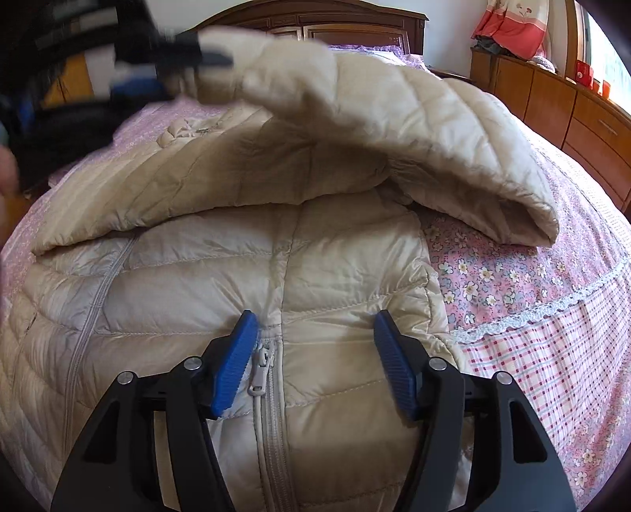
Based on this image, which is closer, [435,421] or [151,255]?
[435,421]

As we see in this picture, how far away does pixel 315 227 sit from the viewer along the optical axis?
0.454ft

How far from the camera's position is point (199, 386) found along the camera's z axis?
6.4 centimetres

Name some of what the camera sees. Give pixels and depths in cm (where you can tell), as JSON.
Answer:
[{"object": "bed", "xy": [552, 315]}, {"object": "sleeve", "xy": [394, 130]}, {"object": "zipper", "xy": [262, 364], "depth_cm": 9.5}, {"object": "headboard", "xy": [315, 15]}]

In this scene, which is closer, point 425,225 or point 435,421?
point 435,421

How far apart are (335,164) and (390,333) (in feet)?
0.327

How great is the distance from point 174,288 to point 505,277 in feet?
0.631

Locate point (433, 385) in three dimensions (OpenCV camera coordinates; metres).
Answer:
(0.038, 0.041, 0.063)

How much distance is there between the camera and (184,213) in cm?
14.9

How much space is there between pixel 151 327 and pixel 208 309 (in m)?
0.033

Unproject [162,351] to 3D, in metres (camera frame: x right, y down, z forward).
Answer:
(-0.070, 0.044, 0.091)

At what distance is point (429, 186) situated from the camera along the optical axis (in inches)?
5.28

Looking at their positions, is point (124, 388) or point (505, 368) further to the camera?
point (505, 368)

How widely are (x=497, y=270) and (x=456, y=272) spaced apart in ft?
0.107

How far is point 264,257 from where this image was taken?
0.420ft

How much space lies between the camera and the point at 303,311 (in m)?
0.112

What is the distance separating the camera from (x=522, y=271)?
0.115 m

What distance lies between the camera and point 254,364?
0.312 feet
